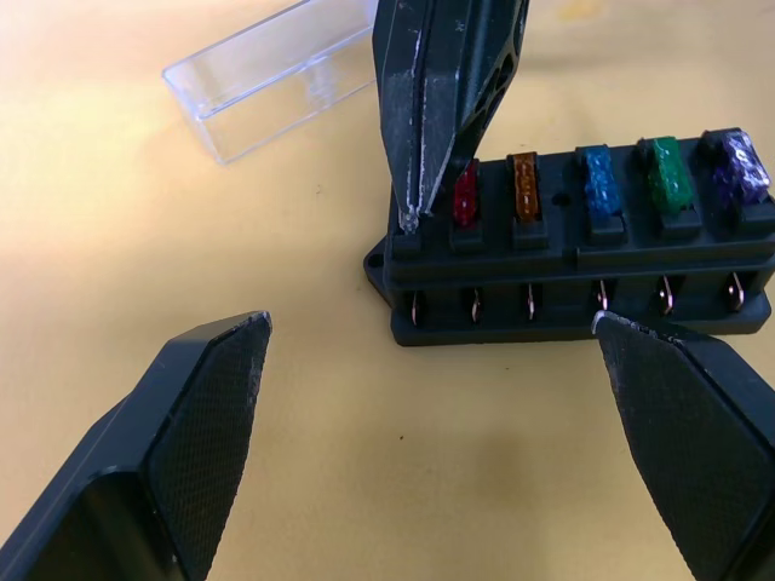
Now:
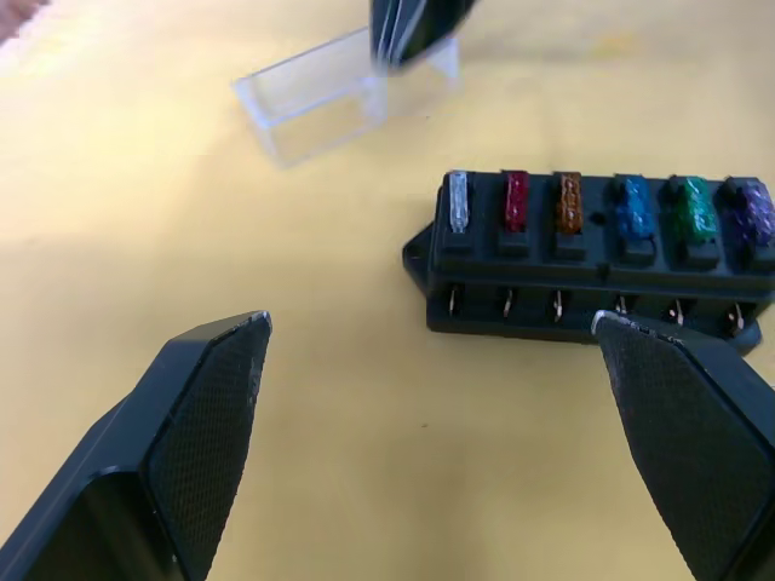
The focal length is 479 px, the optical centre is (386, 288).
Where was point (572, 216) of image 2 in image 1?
[527, 201]
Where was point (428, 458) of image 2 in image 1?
[404, 488]
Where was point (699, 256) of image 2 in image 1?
[677, 226]
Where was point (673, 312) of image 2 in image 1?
[663, 293]
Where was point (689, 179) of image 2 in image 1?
[657, 141]
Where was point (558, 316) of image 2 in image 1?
[532, 313]
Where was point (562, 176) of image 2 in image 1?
[514, 159]
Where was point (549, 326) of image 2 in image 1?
[524, 325]
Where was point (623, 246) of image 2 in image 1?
[588, 227]
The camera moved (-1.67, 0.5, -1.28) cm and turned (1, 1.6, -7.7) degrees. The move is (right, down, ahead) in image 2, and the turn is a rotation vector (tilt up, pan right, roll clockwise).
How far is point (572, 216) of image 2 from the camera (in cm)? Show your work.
In image 1: (527, 201)
Lens distortion: small
With the camera's turn undone = (527, 201) rotated by (-1, -1.6, 7.7) degrees = (522, 229)
Shift in x = 522 - 572 = -50 px
Pixels from centre = 522 - 386 = 136 px
Depth = (focal length * move right - pixels from centre * move ahead) / shift = (479 * (-1.67) - 136 * (-1.28)) / (-50) = (-799.93 - (-174.08)) / (-50) = -625.85 / (-50) = 12.5 cm
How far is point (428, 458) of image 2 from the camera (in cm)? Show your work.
In image 1: (404, 488)
Lens distortion: small
With the camera's turn undone = (404, 488) rotated by (-1, -1.6, 7.7) degrees = (363, 498)
Shift in x = 363 - 428 = -65 px
Pixels from centre = 363 - 386 = -23 px
Depth = (focal length * move right - pixels from centre * move ahead) / shift = (479 * (-1.67) - (-23) * (-1.28)) / (-65) = (-799.93 - 29.44) / (-65) = -829.37 / (-65) = 12.8 cm
